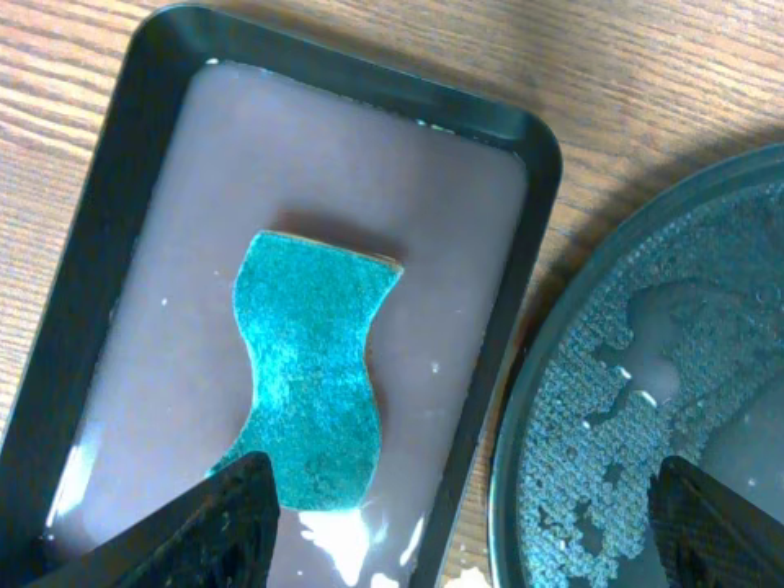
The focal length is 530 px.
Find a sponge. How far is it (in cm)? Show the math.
Position in the image: (314, 286)
Endpoints: (290, 507), (322, 244)
Apparent size = √((322 - 290)² + (507 - 244)²) = 265 px
Physical size ≈ 11.3 cm
Distance = focal length · physical size / apparent size = 530 · 11.3 / 265 = 22.6 cm
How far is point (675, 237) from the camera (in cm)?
26.7
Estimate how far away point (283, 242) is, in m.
0.230
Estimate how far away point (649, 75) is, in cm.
27.3
